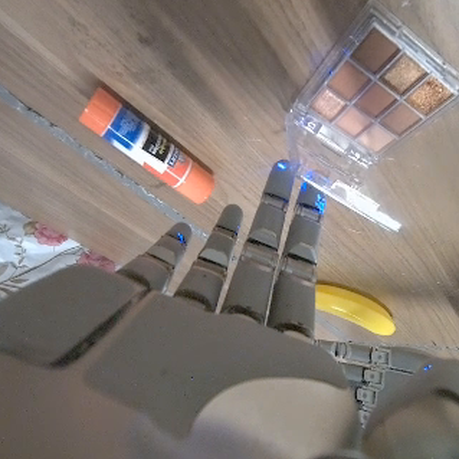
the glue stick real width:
3 centimetres
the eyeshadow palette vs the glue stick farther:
the glue stick
